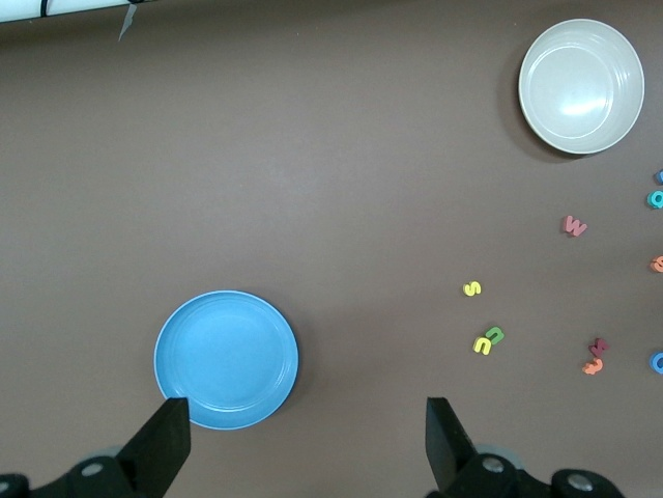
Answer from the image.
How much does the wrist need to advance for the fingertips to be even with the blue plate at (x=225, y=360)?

around 40.4 centimetres

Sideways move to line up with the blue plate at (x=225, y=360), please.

14.8 centimetres left

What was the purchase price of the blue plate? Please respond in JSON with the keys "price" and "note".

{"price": null, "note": "The purchase price cannot be determined from the photo."}

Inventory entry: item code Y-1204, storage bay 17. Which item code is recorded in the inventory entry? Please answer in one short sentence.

The recorded item code is Y-1204.

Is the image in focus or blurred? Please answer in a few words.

Generally in focus.

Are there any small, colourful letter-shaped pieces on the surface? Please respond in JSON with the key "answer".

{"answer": "yes"}

